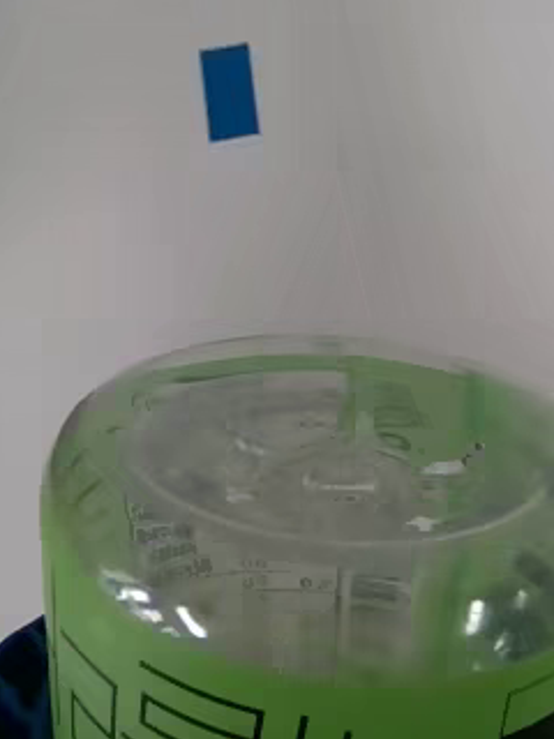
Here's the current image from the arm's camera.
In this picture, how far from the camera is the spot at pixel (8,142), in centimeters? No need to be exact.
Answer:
I'd estimate 34 cm.
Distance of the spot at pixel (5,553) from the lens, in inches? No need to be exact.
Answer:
I'd say 12 in.
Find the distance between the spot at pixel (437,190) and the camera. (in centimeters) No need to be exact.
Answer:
Around 32 cm.
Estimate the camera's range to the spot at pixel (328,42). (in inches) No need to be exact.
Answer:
13 in, roughly.
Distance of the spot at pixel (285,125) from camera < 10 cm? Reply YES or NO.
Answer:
NO
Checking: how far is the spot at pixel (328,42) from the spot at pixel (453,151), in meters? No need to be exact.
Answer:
That's roughly 0.06 m.
